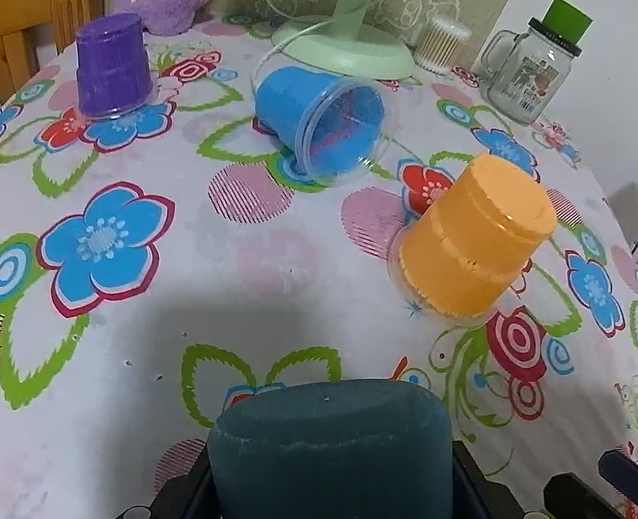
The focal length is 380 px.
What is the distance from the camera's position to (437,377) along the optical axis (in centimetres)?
18.5

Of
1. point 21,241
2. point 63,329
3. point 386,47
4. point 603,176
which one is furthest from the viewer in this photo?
point 603,176

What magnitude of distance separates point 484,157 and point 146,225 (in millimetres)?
187

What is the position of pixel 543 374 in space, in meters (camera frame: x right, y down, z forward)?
(0.143, 0.066, 0.202)

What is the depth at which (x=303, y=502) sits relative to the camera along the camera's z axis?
2.69 inches

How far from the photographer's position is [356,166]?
26.9 cm

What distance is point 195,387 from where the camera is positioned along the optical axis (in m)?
0.158

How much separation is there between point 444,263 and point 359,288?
49 mm

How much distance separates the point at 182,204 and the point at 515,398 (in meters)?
0.230

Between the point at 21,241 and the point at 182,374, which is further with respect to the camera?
the point at 21,241

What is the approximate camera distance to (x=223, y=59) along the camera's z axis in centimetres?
35.3

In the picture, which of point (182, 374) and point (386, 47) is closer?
point (182, 374)

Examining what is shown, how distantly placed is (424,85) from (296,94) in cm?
25.6

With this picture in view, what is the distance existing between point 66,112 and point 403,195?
0.982ft

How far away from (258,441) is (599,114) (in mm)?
754

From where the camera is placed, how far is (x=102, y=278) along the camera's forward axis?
0.181 meters

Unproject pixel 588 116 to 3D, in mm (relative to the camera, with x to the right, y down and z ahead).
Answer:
(473, -294, 527)

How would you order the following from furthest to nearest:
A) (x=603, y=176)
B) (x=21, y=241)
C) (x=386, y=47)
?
(x=603, y=176), (x=386, y=47), (x=21, y=241)

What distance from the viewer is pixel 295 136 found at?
222 millimetres

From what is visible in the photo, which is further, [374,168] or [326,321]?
[374,168]

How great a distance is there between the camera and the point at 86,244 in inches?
7.54

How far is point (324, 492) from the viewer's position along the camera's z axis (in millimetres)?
69

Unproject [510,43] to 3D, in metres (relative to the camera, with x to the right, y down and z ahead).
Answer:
(0.260, -0.328, 0.429)
